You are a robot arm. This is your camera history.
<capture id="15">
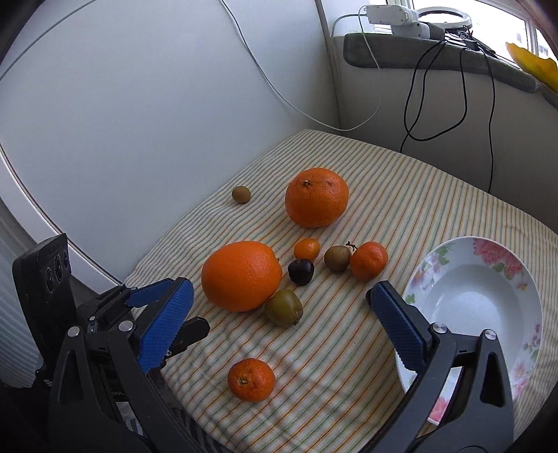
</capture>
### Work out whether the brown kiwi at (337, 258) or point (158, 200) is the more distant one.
Farther: point (158, 200)

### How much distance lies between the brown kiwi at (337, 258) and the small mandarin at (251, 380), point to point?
It's about 13.5cm.

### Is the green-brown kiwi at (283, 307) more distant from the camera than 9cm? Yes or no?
yes

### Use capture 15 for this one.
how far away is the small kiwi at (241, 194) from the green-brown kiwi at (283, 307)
The distance is about 18.4cm.

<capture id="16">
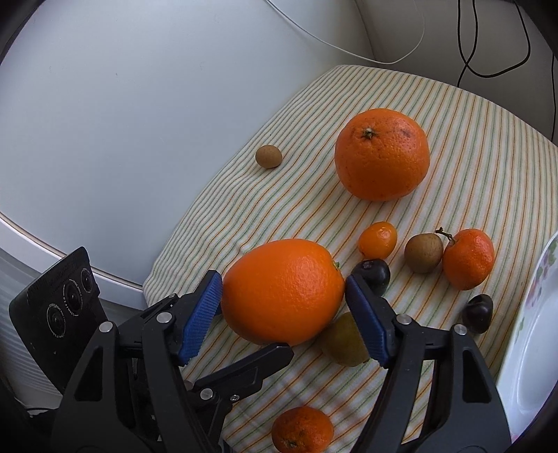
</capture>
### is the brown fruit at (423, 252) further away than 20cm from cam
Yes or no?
no

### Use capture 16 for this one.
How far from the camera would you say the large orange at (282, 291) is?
Looks like 10.1cm.

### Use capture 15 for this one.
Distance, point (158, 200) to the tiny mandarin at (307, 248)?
I'd say 23.3cm.

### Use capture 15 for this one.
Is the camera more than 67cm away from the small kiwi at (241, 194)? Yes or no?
no

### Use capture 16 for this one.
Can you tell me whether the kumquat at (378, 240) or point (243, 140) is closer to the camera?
The kumquat at (378, 240) is closer.

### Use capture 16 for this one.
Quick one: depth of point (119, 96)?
I'd estimate 13.7cm.

